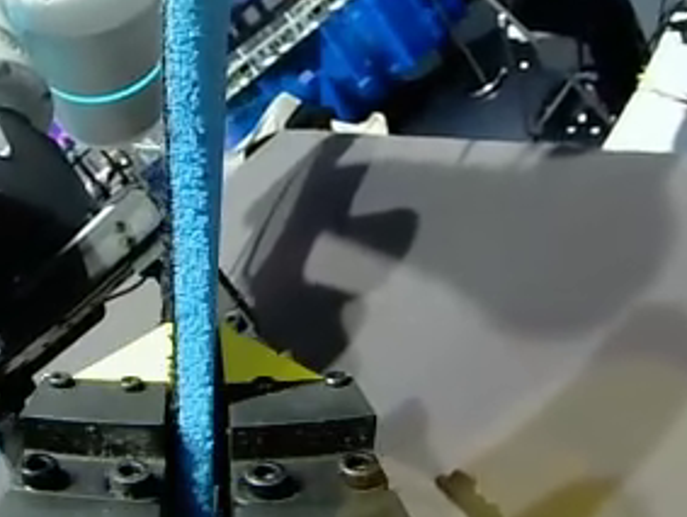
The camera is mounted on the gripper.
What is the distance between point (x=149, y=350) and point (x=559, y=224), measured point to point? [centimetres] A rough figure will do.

27 centimetres

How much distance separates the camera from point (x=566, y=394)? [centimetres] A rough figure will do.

22 centimetres

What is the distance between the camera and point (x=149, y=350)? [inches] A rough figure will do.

4 inches

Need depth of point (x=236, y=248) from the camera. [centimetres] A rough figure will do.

60 centimetres

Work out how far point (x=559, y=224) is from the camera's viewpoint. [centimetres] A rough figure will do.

30 centimetres

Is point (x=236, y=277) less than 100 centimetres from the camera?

Yes

